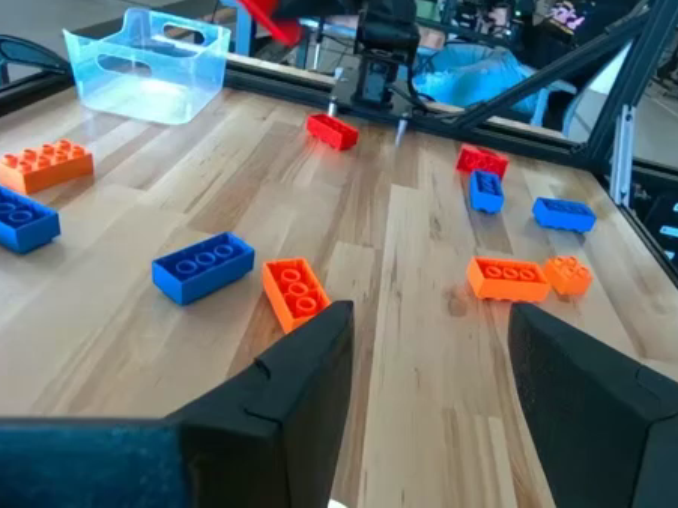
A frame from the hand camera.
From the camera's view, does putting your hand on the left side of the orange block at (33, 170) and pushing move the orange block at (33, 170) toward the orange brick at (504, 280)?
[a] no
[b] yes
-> b
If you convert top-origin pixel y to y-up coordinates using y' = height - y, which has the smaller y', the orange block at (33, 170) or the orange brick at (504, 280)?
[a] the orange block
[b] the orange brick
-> b
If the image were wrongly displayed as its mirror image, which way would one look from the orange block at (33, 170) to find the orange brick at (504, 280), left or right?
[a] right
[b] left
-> b
